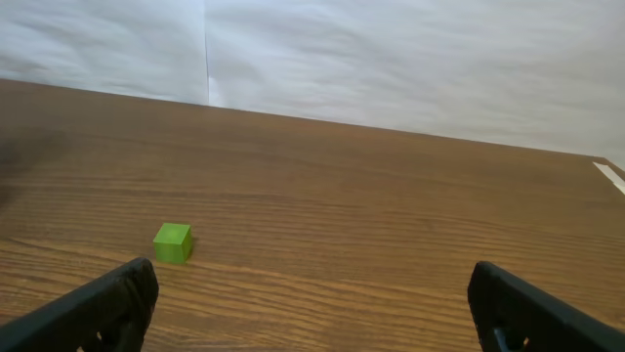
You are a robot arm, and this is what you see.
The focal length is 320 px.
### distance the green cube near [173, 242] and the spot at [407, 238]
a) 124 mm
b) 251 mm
b

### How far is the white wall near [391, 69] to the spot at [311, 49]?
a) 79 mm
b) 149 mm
b

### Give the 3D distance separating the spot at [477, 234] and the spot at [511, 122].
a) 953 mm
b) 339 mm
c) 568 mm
b

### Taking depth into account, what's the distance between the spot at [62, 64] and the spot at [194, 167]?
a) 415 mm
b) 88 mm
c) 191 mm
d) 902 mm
a

